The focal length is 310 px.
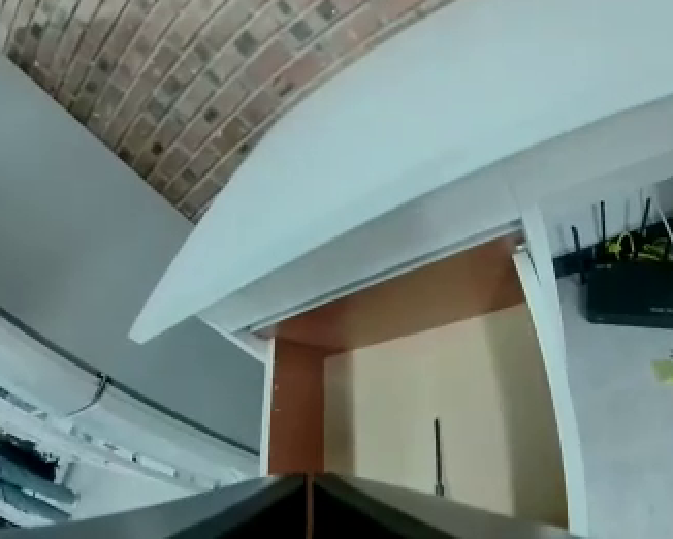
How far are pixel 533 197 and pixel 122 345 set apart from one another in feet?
2.263

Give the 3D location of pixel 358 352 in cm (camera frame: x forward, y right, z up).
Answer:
(40.5, 3.0, -11.0)

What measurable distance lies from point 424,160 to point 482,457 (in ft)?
0.928

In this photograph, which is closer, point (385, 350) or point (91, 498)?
point (385, 350)

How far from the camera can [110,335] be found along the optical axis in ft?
1.718

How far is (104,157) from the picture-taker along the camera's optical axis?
2.175ft

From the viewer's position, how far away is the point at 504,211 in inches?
7.59

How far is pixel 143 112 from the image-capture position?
2.248ft

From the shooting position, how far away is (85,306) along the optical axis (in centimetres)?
50.3

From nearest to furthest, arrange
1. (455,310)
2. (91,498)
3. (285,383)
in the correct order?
(455,310) < (285,383) < (91,498)

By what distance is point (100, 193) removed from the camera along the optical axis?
62.3cm

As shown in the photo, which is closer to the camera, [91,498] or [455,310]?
[455,310]

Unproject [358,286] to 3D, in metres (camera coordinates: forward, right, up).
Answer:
(0.277, 0.019, -0.015)

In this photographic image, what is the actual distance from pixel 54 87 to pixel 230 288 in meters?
0.969

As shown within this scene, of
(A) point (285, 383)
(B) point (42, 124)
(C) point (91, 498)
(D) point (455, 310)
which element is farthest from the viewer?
(C) point (91, 498)

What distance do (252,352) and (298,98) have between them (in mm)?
569

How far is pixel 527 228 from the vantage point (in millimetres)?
198

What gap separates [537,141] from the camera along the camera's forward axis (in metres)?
0.108

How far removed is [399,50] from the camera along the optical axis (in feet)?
1.390

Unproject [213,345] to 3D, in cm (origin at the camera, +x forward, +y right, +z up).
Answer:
(72.9, -31.1, -18.9)

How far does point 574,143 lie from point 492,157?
8.0cm

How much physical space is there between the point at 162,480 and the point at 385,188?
1.247 m
